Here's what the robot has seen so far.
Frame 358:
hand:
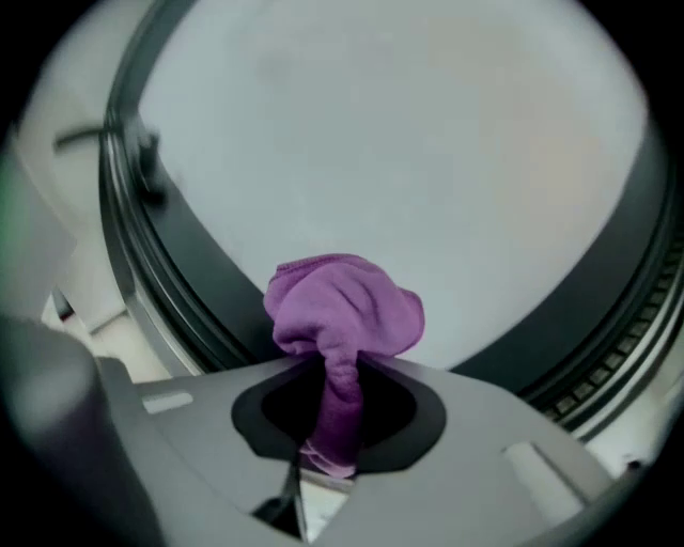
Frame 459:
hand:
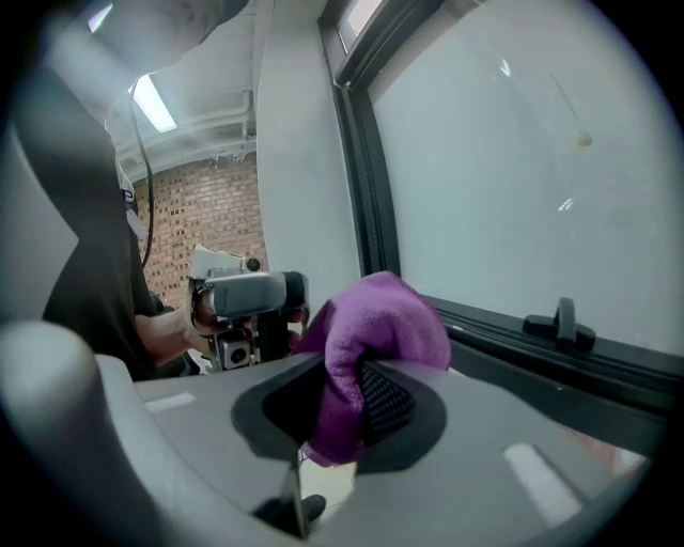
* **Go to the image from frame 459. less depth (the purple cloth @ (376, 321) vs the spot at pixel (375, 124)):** The purple cloth @ (376, 321).
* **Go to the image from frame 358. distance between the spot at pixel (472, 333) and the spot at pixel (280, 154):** 0.259 m.
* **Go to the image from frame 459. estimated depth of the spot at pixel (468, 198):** 0.262 m.
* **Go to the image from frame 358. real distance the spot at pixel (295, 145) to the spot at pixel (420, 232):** 0.133 m.
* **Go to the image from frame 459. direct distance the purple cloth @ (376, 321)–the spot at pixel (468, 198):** 0.341 m.
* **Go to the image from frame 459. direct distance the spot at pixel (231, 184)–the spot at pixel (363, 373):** 2.104 m.
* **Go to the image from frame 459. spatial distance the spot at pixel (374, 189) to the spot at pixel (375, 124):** 0.250 m.
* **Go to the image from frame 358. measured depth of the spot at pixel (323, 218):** 0.136 m.
